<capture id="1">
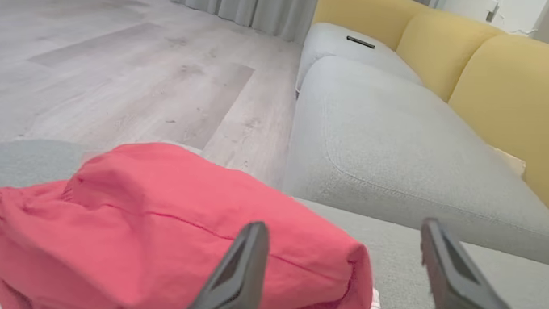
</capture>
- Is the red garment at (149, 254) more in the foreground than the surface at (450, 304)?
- no
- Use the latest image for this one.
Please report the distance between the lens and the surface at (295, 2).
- 3670 millimeters
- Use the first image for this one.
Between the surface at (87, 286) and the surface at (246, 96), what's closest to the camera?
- the surface at (87, 286)
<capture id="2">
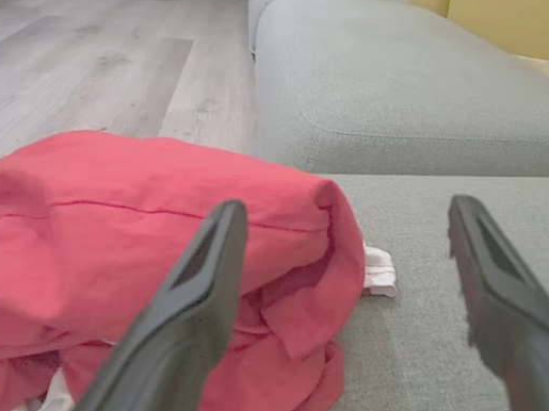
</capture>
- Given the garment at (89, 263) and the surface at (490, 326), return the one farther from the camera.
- the garment at (89, 263)
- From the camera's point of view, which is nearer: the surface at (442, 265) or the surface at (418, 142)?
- the surface at (442, 265)
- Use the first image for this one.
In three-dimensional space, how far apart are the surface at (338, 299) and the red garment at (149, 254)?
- 106 millimeters
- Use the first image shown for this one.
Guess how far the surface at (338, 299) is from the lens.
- 220 millimeters
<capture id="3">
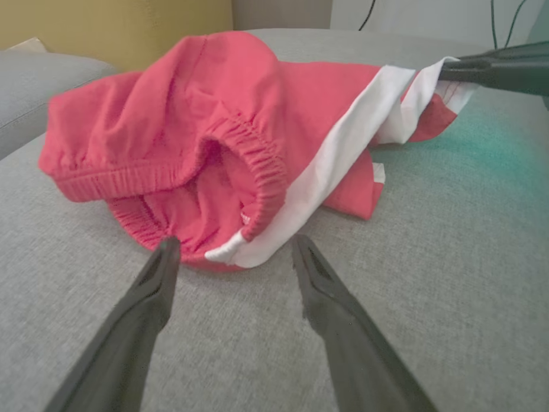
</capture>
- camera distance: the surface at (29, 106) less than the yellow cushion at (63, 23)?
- yes
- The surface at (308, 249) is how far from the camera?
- 97 millimeters
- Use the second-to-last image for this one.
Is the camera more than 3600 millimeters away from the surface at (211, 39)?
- no
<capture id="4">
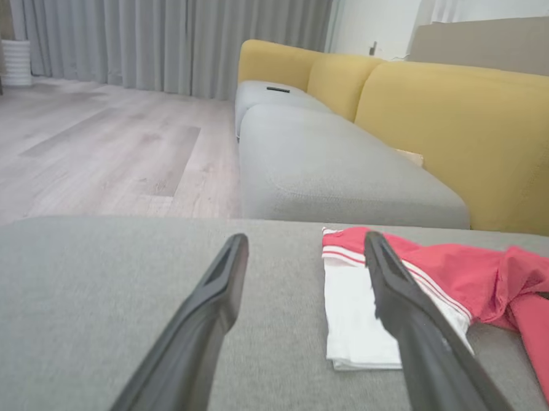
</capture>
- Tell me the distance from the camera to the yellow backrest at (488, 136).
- 761 millimeters
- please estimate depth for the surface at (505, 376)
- 230 millimeters
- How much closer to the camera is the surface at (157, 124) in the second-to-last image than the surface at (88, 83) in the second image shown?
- 1649 millimeters
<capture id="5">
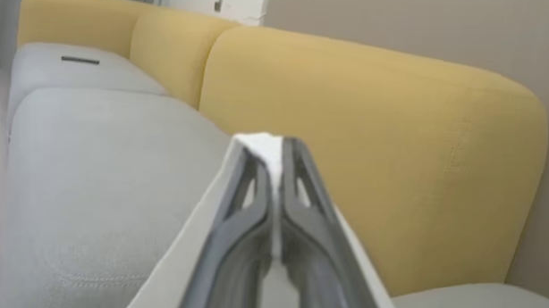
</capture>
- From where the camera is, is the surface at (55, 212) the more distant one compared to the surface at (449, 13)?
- no
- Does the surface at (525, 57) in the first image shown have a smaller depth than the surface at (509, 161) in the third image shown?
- no
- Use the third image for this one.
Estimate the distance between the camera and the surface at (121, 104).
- 140 millimeters
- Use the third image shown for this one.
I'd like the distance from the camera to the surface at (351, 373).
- 64 millimeters
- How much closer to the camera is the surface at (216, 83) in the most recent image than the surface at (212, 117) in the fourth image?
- 1145 millimeters
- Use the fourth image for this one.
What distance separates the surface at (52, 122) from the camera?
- 1951 millimeters
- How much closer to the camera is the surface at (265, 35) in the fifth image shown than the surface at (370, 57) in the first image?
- 421 millimeters
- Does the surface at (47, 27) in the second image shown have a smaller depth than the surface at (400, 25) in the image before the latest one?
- no
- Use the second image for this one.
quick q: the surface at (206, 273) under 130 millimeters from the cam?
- yes
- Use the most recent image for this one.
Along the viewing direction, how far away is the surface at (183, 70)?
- 1790 millimeters
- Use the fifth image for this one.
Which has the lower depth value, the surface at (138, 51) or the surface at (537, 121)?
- the surface at (537, 121)
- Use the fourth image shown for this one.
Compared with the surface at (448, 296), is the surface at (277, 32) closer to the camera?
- no
